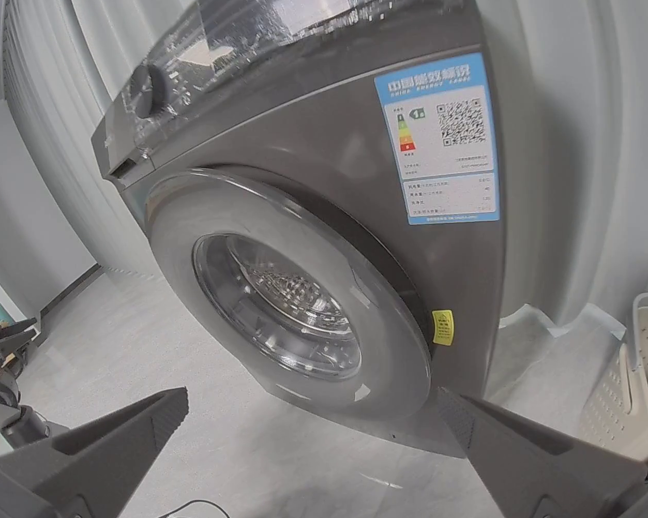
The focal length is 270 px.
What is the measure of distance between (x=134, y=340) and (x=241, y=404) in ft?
3.259

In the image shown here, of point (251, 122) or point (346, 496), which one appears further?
point (346, 496)

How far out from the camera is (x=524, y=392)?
21.67 inches

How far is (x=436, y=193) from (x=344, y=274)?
9.3cm

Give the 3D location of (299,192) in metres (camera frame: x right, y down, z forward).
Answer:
(-0.022, -0.060, 0.236)

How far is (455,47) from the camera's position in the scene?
0.391 feet

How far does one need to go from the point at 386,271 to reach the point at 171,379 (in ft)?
3.763

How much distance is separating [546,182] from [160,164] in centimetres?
75.9

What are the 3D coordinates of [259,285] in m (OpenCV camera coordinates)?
(-0.132, 0.054, 0.546)

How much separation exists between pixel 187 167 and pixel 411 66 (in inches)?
10.13

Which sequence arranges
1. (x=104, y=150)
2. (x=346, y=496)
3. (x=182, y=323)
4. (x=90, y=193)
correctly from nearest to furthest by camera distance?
(x=104, y=150) < (x=346, y=496) < (x=182, y=323) < (x=90, y=193)

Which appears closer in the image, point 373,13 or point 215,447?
point 373,13

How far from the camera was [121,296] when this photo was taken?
1941 mm

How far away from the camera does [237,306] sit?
511 millimetres

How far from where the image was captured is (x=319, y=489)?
0.528m

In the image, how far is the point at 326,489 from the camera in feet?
1.721

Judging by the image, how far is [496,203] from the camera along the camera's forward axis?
16.6 centimetres

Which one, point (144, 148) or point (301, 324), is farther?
point (301, 324)

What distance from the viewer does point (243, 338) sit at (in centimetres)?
50.3

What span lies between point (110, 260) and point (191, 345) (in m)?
2.155

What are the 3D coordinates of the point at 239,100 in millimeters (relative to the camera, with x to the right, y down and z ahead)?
(-68, -131, 196)

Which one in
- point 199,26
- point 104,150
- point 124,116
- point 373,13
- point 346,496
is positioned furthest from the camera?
point 346,496

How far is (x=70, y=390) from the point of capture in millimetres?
1095
